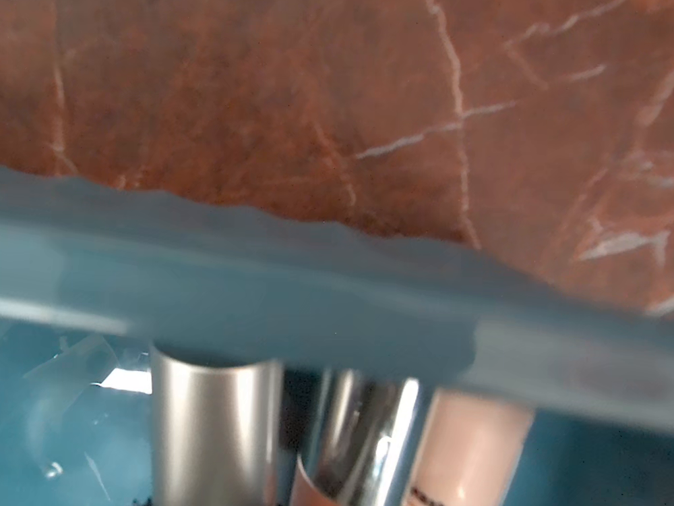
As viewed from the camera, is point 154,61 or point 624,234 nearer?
point 154,61

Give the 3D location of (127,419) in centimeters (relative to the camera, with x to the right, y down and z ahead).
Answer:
(-4.9, 3.7, 9.7)

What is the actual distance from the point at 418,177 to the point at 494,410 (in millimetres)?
42

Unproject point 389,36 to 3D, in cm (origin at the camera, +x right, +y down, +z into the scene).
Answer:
(0.8, -3.6, 8.7)

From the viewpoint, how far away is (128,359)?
9.3 centimetres

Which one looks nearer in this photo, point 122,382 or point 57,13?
point 57,13

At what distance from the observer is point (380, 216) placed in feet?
0.319

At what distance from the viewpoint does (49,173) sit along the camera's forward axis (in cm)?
8.0

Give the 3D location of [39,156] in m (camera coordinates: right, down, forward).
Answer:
(-0.059, -0.018, 0.079)

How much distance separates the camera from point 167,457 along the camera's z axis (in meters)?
0.068

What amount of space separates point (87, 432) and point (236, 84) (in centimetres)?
8.1

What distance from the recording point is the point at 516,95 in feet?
0.314

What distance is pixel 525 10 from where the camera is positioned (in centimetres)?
9.1

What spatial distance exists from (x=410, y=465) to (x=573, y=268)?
5.1cm

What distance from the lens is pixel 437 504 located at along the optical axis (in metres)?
0.097

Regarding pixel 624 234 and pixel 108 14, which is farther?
pixel 624 234

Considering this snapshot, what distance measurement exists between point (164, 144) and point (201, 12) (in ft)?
0.075

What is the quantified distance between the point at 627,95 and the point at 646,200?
20 mm

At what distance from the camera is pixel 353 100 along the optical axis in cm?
8.9

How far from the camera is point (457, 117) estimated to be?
3.73 inches
